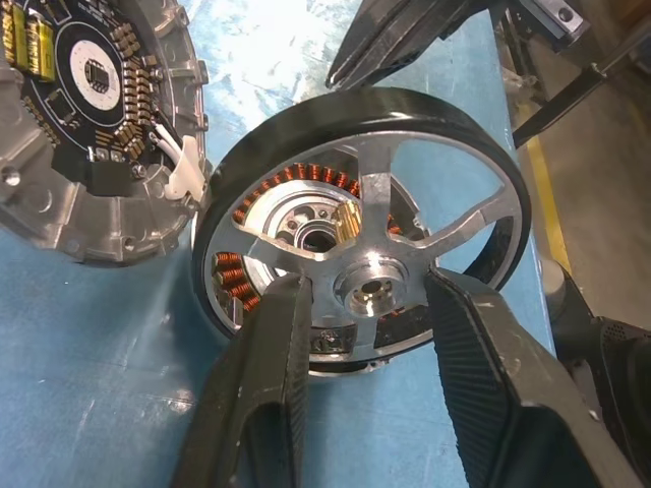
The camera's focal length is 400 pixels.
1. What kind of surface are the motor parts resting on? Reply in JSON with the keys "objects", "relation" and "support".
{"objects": "motor parts", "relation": "on", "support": "blue work surface"}
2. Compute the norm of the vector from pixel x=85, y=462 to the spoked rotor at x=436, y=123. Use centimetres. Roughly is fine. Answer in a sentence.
Taking depth into account, pixel x=85, y=462 and the spoked rotor at x=436, y=123 are 14 cm apart.
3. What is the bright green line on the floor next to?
The floor line is yellow, not green; it runs beside the blue work surface.
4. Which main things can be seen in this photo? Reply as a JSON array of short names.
["spoked wheel with a dark rim", "ring of copper windings", "round metal housing with a circuit board", "black gripper fingers", "blue work surface", "yellow floor line"]
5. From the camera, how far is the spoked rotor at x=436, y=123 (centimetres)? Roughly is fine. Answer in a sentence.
The distance from the camera to the spoked rotor at x=436, y=123 comes out to 8 cm.
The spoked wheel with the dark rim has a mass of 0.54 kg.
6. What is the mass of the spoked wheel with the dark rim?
The spoked wheel has a mass of 0.54 kg.
